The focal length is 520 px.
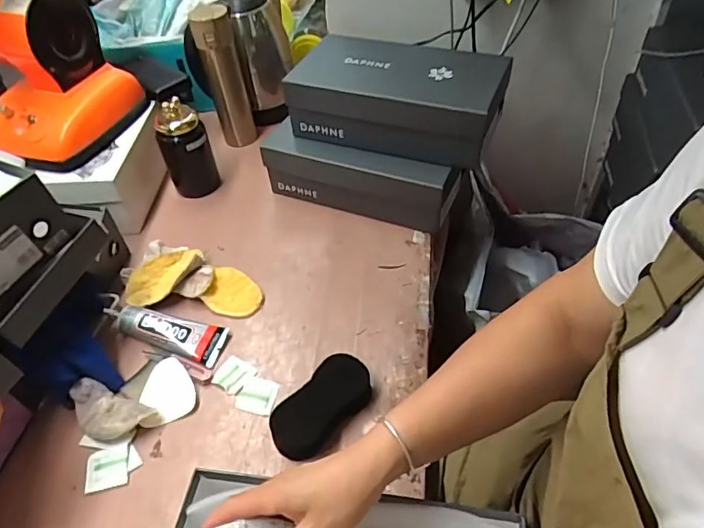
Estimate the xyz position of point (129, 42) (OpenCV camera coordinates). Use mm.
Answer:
(-416, -413, 960)

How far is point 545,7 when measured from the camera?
84.3cm

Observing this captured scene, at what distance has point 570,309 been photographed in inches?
16.55

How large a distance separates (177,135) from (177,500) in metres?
0.520

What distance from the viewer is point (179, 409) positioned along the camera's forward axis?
0.611m

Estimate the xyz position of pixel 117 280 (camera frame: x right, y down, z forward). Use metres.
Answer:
(-0.332, 0.023, 0.731)

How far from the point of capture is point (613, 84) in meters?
0.937

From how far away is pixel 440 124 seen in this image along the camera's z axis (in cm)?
69.1

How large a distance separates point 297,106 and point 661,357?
601 mm

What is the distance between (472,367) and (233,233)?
0.487m

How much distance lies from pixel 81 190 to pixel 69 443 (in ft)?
1.150

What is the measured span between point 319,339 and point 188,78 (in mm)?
529

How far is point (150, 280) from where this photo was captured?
2.367ft

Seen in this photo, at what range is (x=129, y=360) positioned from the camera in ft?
2.203

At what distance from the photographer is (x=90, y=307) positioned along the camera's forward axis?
0.666 metres

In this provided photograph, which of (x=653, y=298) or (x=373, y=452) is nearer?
(x=653, y=298)

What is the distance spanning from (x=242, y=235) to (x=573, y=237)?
57.9 centimetres

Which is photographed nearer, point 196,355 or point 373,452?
point 373,452

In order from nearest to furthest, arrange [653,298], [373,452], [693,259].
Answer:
[693,259]
[653,298]
[373,452]

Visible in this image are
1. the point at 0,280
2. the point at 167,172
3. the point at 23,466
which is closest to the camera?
the point at 0,280

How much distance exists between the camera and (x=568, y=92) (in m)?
0.926

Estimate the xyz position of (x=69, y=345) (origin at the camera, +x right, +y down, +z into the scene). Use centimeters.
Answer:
(-33.4, 9.6, 61.0)

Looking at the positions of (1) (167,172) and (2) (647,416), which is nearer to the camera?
(2) (647,416)
